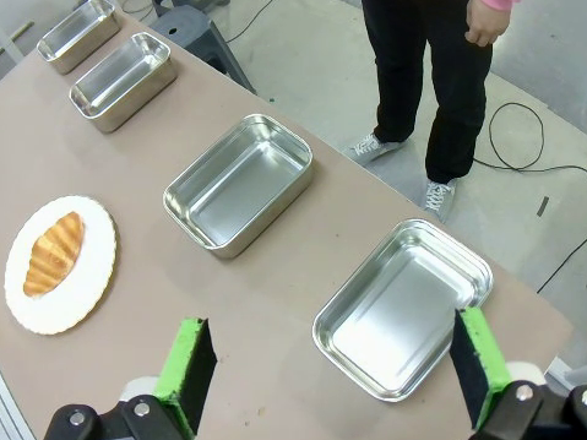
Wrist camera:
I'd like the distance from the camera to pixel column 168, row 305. Around 56.0 cm.
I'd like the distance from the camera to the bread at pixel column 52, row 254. Around 58.6 cm.
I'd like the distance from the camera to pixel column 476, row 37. Around 78.7 cm.
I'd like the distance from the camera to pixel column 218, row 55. Around 160.8 cm.
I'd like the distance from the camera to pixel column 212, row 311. Around 54.5 cm.
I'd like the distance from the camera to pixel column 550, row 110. Around 158.3 cm.
